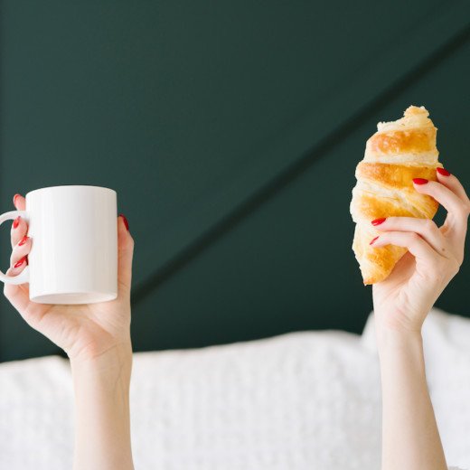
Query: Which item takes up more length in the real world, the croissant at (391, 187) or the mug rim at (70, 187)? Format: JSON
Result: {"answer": "croissant"}
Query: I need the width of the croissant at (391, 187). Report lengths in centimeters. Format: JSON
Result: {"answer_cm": 7.3}
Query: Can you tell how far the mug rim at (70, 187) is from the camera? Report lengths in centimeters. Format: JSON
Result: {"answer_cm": 102.1}
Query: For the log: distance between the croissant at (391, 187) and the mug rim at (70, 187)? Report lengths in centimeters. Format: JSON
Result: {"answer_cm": 27.5}
